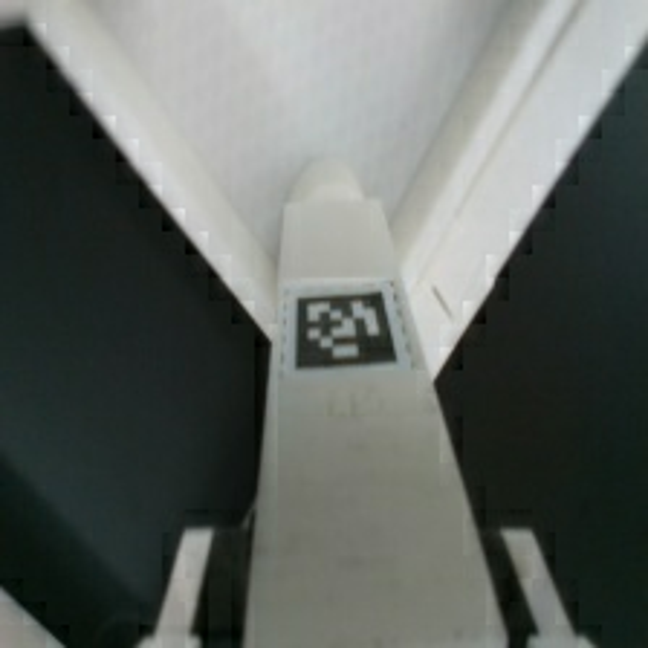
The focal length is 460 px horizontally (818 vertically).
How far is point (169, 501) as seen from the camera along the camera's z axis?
204 millimetres

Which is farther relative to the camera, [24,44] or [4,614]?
[4,614]

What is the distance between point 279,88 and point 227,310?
55 mm

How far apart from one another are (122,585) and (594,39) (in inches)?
8.93

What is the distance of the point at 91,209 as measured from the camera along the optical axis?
175 mm

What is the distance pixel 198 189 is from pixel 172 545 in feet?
0.33

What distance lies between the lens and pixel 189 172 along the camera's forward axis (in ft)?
0.53

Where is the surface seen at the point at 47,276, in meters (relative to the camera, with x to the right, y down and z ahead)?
(-0.109, -0.009, 0.179)

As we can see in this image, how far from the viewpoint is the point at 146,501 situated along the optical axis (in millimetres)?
203

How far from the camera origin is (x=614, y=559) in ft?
0.78

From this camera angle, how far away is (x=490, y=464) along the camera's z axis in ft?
0.71

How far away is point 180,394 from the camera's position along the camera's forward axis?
7.65 inches

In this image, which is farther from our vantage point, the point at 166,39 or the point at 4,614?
the point at 4,614

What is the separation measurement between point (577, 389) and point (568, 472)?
0.03m

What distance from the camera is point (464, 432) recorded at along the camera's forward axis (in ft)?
0.69

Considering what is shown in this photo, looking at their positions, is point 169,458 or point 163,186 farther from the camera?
point 169,458

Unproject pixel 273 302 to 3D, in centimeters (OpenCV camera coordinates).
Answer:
(-2.0, -0.3, 16.4)

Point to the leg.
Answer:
(351, 464)
